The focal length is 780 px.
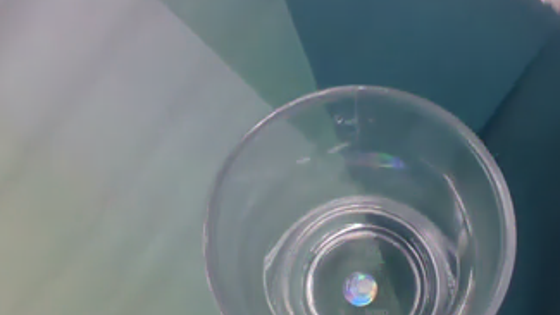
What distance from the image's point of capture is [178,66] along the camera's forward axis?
1.207 feet

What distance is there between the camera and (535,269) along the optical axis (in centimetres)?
35.6

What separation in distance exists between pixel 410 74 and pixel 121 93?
5.23 inches

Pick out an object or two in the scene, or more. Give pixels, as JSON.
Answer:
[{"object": "cup", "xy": [359, 250]}]

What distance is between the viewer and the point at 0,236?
14.69 inches

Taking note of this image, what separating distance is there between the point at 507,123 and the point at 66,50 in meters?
0.20

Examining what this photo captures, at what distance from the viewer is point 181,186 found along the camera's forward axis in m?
0.37

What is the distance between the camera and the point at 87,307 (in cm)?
37.1

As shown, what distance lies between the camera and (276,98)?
365 millimetres

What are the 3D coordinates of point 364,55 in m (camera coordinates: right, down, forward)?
(0.039, -0.047, 0.361)

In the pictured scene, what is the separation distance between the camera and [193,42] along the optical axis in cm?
36.7

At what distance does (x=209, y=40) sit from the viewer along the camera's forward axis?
36.7cm

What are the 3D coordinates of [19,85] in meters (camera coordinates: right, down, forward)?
(-0.116, -0.032, 0.373)

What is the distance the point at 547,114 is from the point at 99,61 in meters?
0.21

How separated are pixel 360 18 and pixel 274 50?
0.04m
